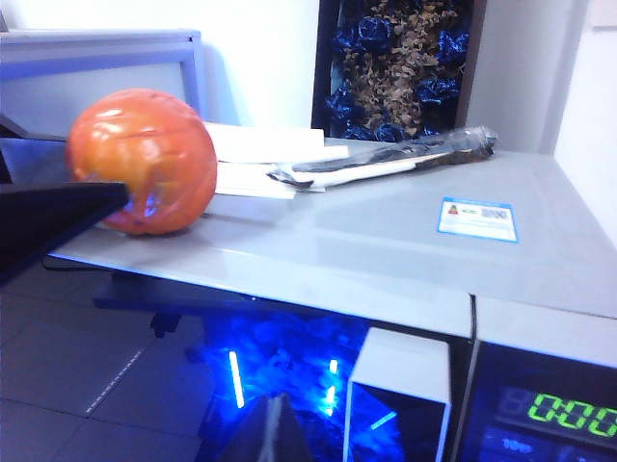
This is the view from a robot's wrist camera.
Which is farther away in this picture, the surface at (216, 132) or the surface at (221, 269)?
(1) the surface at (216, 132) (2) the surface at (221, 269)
1
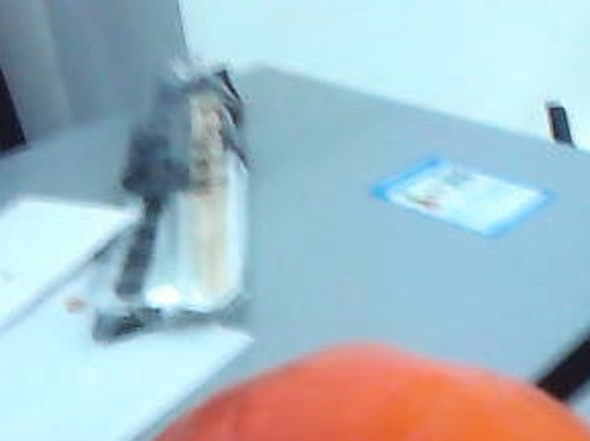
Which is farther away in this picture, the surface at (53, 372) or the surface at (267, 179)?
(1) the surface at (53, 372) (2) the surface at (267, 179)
2
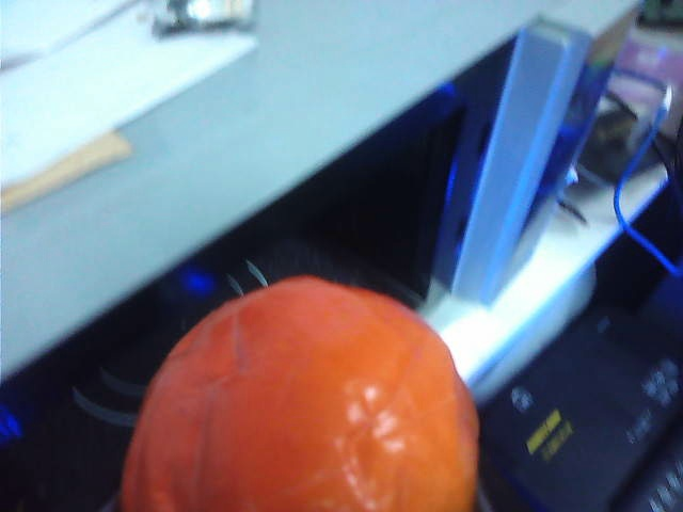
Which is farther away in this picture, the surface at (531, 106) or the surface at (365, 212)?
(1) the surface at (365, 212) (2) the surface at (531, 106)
1
